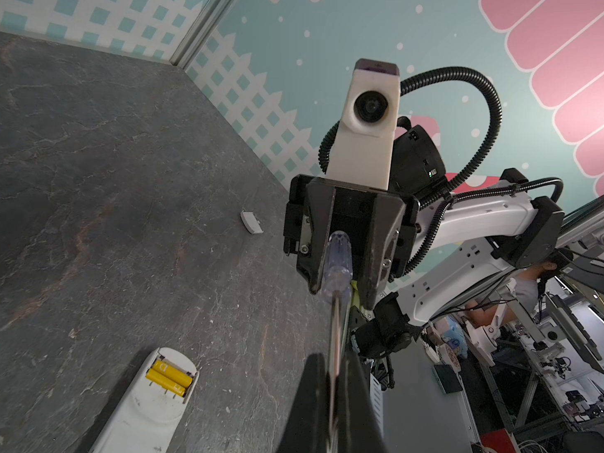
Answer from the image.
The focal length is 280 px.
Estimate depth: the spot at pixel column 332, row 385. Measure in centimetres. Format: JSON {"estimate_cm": 8.4}
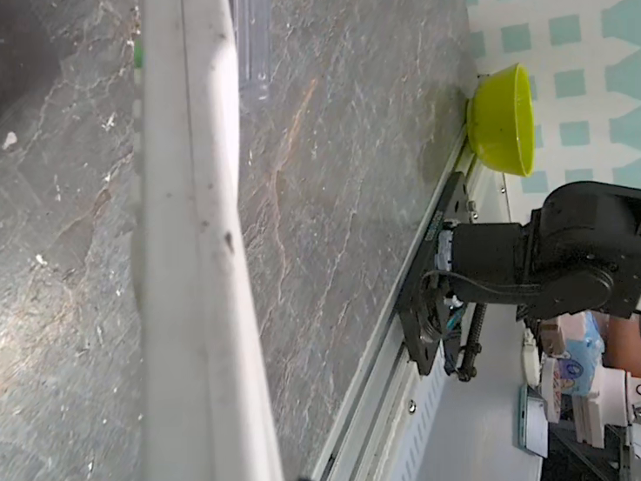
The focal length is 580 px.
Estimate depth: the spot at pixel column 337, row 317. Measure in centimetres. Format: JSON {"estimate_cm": 35.3}
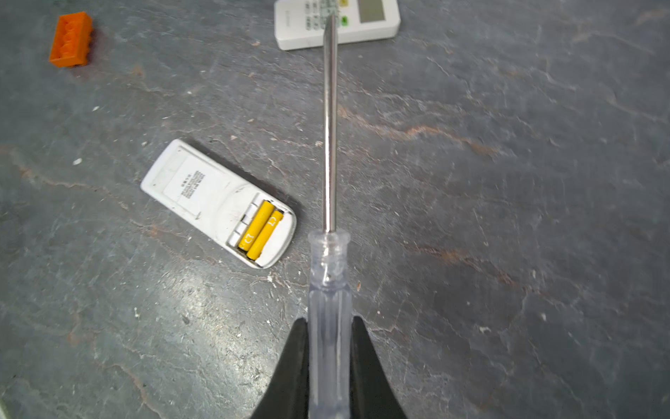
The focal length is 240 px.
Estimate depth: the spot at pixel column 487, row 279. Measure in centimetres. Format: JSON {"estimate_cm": 19.9}
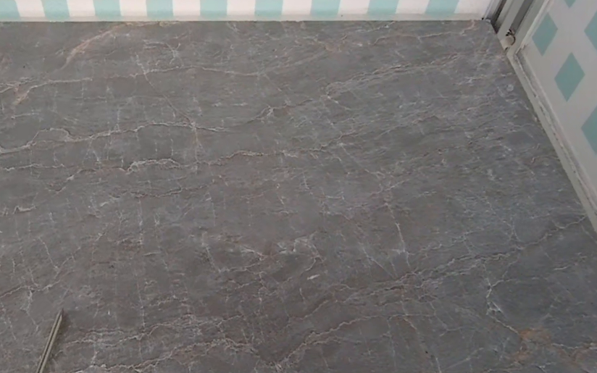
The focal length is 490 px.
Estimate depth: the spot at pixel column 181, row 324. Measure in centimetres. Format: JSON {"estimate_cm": 30.6}
